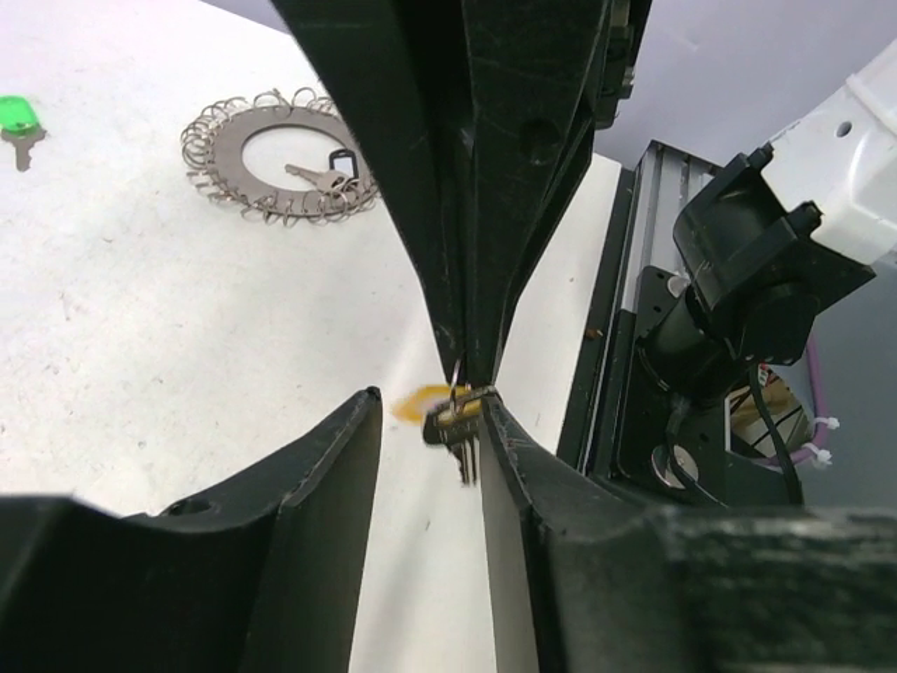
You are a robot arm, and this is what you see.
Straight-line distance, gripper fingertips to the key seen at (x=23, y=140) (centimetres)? About 41.2 centimetres
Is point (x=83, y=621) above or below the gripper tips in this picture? Below
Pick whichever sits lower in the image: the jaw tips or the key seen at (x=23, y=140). The jaw tips
